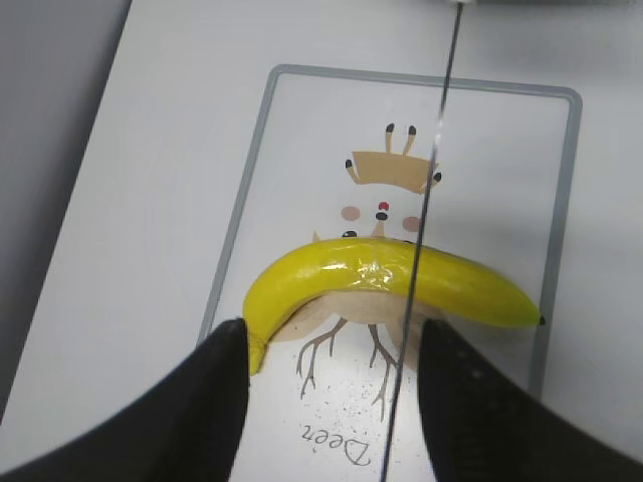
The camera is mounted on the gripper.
(1) In this image, how far are the gripper's fingertips from the banana at (332, 276)?
Solution: 181 millimeters
(2) Left of the end effector or right of it, where's the thin blade at (418, 249)?
Solution: right
(3) Camera distance of the thin blade at (418, 249)?
Solution: 301 millimeters
